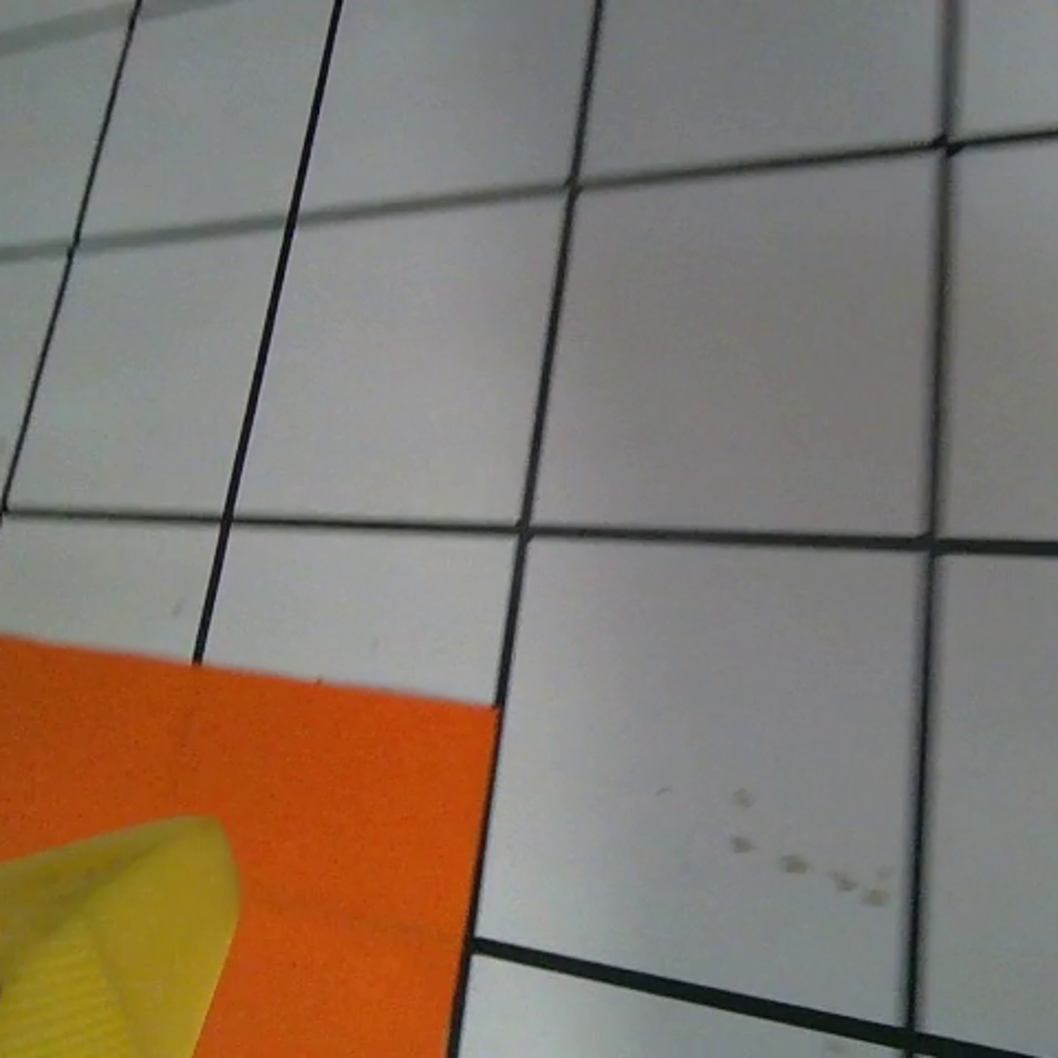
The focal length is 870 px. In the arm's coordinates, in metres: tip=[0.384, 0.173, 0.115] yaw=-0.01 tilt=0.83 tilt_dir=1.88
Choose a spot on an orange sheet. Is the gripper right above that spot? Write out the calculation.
Orange sheet: pixel (344, 794)
Where the gripper would land: (808, 836)
Error right in the image ≈ -0.118 m
Error up in the image ≈ 0.011 m
Image right, in the arm's axes = (cos(yaw), sin(yaw)) = (cos(-0.01), sin(-0.01)) = (1.000, -0.010)
Image up, in the arm's axes = (-sin(yaw), cos(yaw)) = (0.010, 1.000)
Move = error right * image right + error up * image up = -0.118 * (1.000, -0.010) + 0.011 * (0.010, 1.000) = (-0.118, 0.012) m
Target = tip + move = (0.384, 0.173) + (-0.118, 0.012) = (0.266, 0.185) m
Length of the move = sqrt((-0.118)^2 + 0.012^2) = 0.119 m
Lined up (within 0.02 m)? 0.119 >= 0.02, so no
